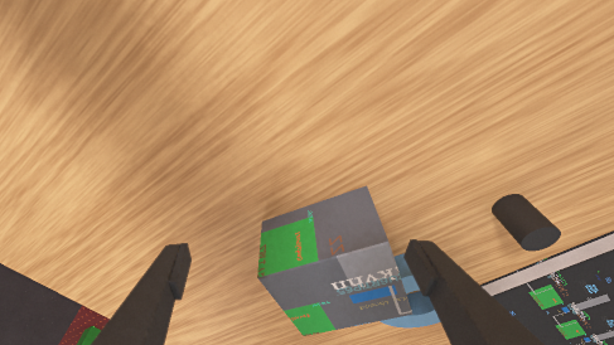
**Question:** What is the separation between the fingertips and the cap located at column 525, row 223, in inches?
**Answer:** 5.6in

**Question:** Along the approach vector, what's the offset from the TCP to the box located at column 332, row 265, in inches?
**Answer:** 1.2in

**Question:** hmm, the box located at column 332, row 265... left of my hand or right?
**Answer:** right

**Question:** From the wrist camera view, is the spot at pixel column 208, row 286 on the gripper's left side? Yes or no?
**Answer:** yes

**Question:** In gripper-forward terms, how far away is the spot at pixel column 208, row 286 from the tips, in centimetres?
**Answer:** 8.3cm

